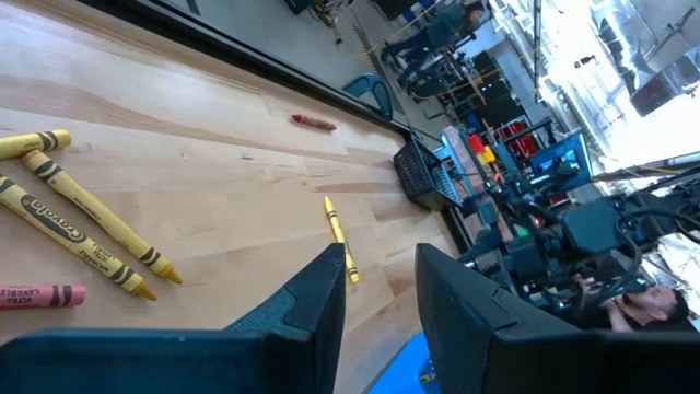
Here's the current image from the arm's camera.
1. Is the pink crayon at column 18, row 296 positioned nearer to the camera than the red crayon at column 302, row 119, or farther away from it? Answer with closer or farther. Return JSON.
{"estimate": "closer"}
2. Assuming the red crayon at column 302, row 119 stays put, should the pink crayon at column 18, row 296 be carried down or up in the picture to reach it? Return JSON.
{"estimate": "up"}
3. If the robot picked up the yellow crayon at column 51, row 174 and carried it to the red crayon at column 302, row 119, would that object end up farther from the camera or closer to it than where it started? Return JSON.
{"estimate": "farther"}
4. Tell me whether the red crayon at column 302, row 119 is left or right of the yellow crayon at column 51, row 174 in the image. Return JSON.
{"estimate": "right"}
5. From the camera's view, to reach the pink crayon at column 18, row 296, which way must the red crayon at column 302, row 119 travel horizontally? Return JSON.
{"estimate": "left"}
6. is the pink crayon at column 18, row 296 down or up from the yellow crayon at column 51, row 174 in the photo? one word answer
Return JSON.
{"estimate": "down"}
